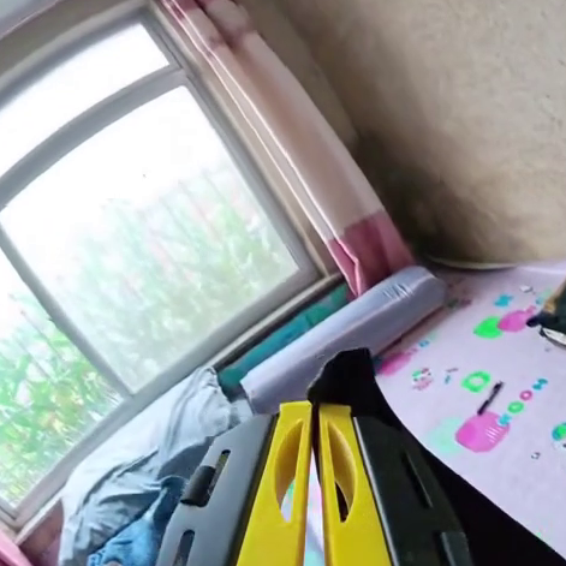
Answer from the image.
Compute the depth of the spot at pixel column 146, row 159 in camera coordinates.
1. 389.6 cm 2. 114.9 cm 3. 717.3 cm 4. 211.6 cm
4
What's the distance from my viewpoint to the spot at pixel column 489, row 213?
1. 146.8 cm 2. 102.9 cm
1
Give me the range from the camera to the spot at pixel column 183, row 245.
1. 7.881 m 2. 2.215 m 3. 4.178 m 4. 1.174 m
2
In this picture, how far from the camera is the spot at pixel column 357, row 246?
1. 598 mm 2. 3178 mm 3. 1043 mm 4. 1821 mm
4
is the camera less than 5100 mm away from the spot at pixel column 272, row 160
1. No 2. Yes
2
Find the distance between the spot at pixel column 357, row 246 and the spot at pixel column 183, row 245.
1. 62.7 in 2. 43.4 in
2
